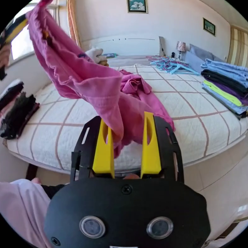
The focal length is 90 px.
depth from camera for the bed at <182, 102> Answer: about 0.340 meters
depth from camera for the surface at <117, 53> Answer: about 1.633 meters
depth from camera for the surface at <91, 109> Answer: about 0.326 meters
